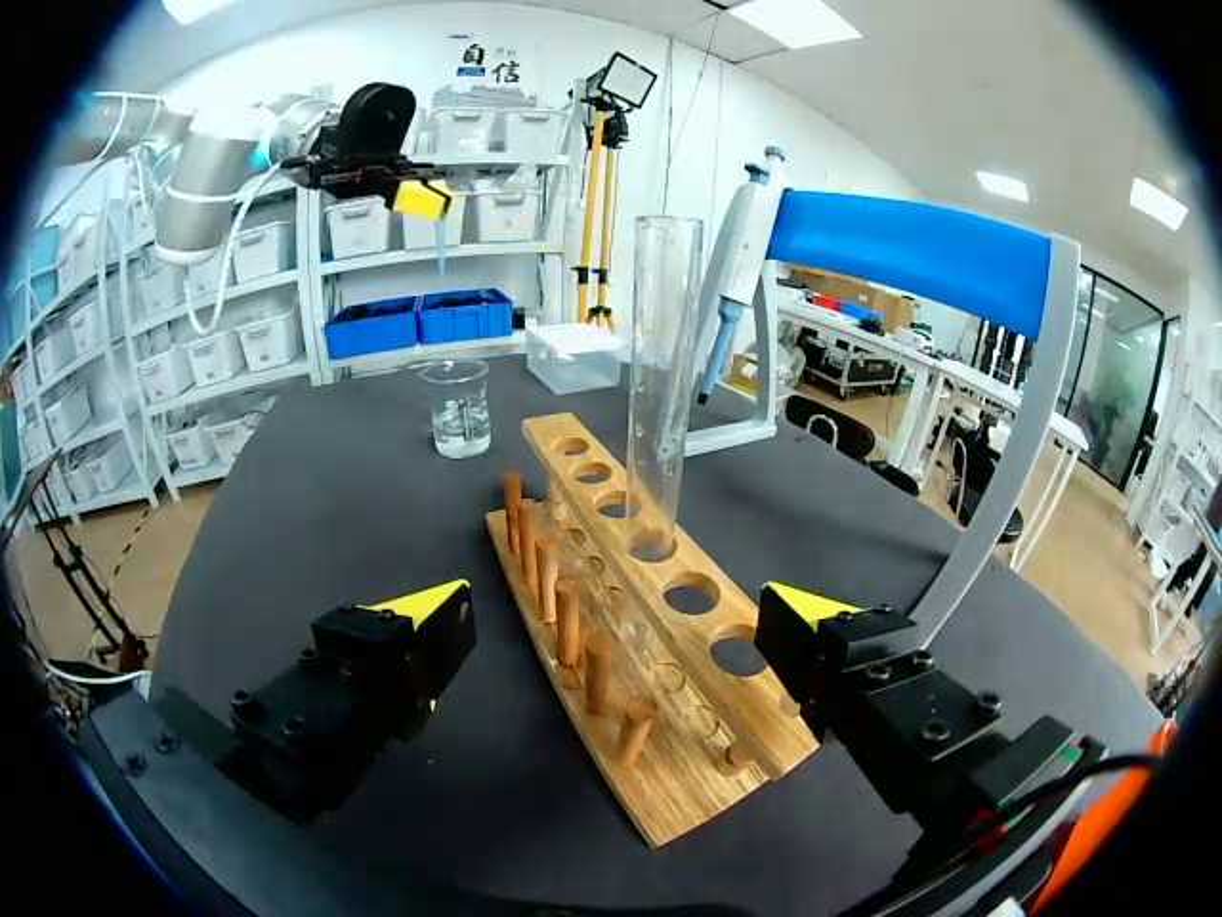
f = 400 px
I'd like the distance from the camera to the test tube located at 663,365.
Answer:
about 12.1 cm
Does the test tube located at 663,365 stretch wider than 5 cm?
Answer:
no
